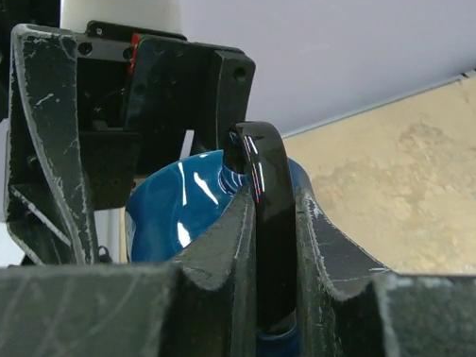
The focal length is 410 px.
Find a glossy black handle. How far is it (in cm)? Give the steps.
Position in the image: (255, 157)
Opposite edges: (247, 122), (290, 326)
Size in the image = sqrt((290 - 247)**2 + (326 - 122)**2) = 208 px
True size ~ 6.6 cm
Distance = focal length * true size / size in the image = 410 * 6.6 / 208 = 13.0 cm
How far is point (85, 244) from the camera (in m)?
0.16
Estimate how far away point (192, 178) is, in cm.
15.7
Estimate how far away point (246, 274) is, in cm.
8.0
